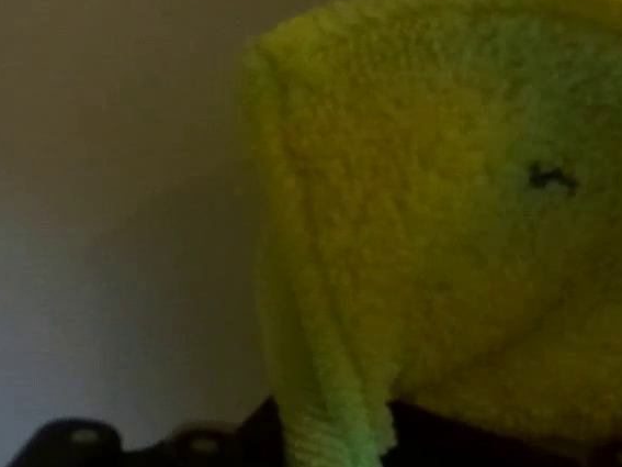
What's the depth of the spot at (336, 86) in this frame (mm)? Approximately 134 millimeters.
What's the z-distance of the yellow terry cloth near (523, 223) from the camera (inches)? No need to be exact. Approximately 6 inches.
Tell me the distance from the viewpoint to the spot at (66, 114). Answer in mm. Estimated at 159 millimeters.
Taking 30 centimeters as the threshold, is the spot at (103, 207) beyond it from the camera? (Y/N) N.
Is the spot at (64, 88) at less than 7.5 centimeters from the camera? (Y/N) N.
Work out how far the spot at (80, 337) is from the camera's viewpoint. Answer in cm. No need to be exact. Roughly 18 centimeters from the viewpoint.
